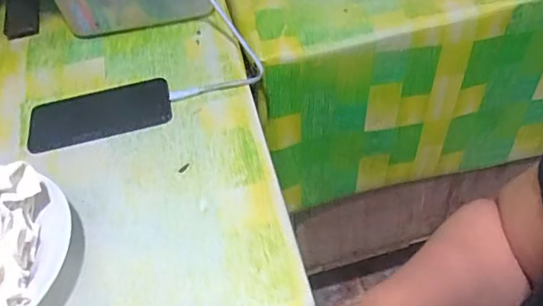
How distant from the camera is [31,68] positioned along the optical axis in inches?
26.45

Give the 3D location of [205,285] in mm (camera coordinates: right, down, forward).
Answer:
(-55, 110, 419)

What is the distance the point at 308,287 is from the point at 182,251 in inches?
4.70

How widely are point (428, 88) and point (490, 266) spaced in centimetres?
44.2

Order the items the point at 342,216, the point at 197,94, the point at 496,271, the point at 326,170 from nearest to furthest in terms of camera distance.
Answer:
the point at 496,271
the point at 197,94
the point at 326,170
the point at 342,216

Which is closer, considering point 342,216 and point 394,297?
point 394,297

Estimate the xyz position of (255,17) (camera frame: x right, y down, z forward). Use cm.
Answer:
(-2.1, -18.5, 72.2)

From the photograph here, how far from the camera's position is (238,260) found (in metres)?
0.431

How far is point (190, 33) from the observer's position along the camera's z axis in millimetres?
679

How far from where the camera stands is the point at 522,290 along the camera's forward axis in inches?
13.61

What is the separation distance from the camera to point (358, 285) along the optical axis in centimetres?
122.6

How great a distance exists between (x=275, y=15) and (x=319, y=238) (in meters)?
0.415

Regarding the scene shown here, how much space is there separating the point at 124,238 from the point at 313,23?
392mm

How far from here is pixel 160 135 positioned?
0.559 metres

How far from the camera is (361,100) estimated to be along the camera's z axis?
2.395 feet

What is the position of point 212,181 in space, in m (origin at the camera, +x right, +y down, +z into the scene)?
(-0.056, 0.029, 0.498)

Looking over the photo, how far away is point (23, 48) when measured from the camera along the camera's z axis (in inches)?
27.77

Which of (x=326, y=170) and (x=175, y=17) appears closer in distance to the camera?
(x=175, y=17)

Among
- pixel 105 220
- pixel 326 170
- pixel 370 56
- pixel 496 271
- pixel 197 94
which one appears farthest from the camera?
pixel 326 170

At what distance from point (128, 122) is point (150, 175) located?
0.087m

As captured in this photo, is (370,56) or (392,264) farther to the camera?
(392,264)

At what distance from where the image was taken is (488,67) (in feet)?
2.393

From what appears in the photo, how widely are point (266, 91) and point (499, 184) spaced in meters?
0.552
